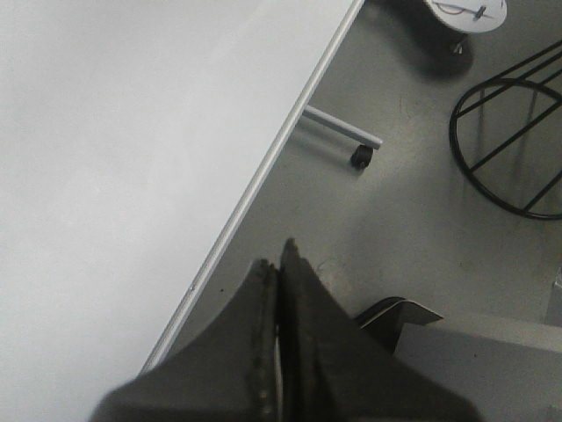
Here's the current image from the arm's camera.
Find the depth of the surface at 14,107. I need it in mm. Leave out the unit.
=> 264
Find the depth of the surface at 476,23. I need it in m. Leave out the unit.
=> 1.328
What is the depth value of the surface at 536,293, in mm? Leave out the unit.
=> 1142
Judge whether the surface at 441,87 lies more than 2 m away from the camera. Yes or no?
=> No.
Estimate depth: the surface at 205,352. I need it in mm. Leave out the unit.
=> 74
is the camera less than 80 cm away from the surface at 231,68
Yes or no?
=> Yes.
